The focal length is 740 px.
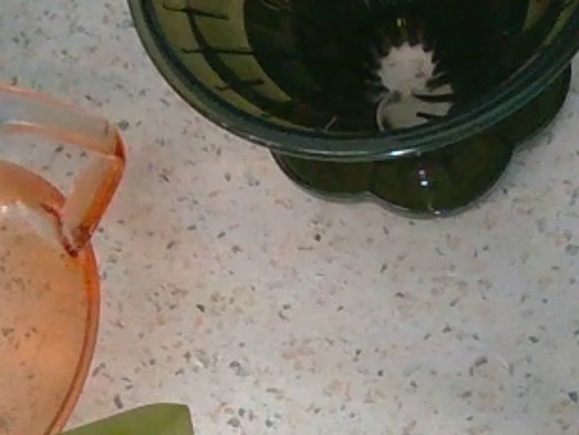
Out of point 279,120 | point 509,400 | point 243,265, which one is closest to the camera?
point 279,120

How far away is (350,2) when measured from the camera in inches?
8.50

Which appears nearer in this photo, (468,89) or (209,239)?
(468,89)

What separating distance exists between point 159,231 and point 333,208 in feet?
0.182

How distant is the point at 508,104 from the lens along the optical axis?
0.133 metres

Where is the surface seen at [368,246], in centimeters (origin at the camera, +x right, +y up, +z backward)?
(2.3, -0.8, -21.9)

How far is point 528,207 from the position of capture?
20.8 cm

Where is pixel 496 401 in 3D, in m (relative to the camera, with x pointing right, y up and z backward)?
(0.056, -0.050, -0.200)

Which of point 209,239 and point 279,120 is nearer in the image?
point 279,120

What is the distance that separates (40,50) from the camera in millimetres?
264

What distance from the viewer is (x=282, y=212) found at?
22.8cm

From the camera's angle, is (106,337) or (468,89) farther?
(106,337)

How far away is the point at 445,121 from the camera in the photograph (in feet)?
0.443

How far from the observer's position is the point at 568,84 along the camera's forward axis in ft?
0.680

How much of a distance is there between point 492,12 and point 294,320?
10.4 cm

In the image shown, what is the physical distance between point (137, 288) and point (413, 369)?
0.088m

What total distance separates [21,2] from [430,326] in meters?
0.184

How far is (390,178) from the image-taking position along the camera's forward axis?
0.673 ft

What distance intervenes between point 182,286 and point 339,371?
0.055 m

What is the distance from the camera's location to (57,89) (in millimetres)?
259

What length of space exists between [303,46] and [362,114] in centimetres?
2.6

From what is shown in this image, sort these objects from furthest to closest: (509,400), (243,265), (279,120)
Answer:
(243,265)
(509,400)
(279,120)

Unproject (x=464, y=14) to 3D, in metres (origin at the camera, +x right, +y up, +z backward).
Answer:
(0.050, 0.059, -0.206)
